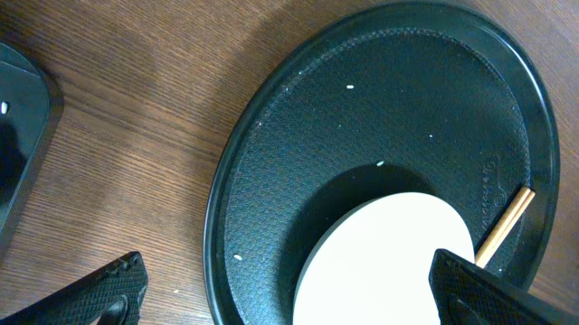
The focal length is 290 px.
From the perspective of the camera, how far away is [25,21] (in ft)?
0.53

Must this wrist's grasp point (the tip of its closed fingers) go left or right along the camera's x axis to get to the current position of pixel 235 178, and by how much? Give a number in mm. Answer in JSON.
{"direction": "left", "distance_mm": 38}

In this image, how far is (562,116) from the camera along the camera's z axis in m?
0.33

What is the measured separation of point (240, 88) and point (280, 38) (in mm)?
46

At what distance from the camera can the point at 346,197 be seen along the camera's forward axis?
0.24m

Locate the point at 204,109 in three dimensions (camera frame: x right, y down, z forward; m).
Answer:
(-0.058, -0.036, 0.198)

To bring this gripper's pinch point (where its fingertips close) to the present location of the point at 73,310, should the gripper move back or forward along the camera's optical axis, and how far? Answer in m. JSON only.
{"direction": "back", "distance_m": 0.031}

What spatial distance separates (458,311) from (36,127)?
21.6 centimetres

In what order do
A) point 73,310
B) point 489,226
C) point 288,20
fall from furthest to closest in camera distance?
point 489,226, point 288,20, point 73,310

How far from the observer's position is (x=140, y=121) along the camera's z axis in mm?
186

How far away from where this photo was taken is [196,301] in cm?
21.6

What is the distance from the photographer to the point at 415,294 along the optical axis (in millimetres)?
281

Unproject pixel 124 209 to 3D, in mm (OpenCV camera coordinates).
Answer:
(-108, 30, 190)

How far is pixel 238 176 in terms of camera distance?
212 millimetres

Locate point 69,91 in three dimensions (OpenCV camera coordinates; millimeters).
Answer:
(-130, -42, 171)

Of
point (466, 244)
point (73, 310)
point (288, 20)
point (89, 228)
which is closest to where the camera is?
point (73, 310)

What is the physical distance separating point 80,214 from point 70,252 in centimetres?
2.5

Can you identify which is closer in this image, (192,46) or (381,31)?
(192,46)

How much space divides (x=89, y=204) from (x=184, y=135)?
2.84 inches

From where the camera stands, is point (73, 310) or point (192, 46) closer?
point (73, 310)

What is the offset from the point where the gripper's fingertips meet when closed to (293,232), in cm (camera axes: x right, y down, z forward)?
(0.3, 2.1, 13.8)

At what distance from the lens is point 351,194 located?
246 millimetres

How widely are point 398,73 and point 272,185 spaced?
0.458 feet

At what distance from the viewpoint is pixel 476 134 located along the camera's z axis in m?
0.28

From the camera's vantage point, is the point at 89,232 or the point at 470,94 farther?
the point at 470,94

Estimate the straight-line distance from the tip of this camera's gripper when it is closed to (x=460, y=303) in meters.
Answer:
0.05

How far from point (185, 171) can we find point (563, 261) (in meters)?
0.47
